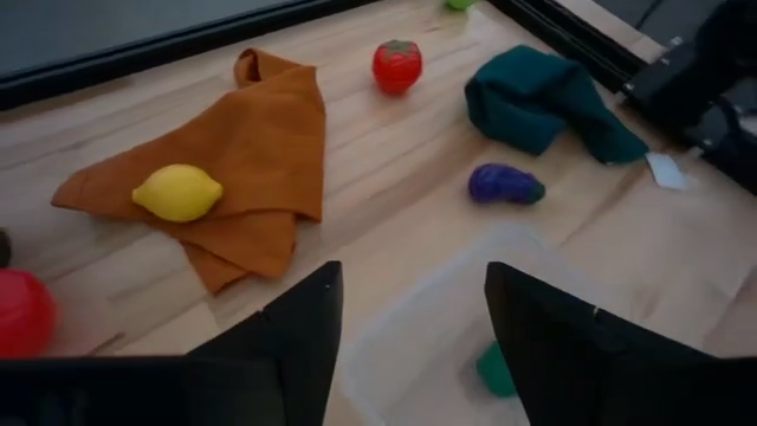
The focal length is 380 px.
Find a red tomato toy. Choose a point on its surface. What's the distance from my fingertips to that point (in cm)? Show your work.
Where the fingertips would meet: pixel (416, 283), depth ~ 11.0 cm
Red tomato toy: pixel (398, 60), depth ~ 39.2 cm
Forward = object depth - fingertip depth = 39.2 - 11.0 = 28.2 cm
Right of the fingertips ~ 0.8 cm
Down from the fingertips ~ -17.9 cm
Distance = sqrt(forward**2 + right**2 + down**2) = sqrt(28.2**2 + 0.8**2 + (-17.9)**2) = 33.4 cm
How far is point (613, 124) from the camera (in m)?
0.407
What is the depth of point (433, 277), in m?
0.318
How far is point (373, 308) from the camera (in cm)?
29.5
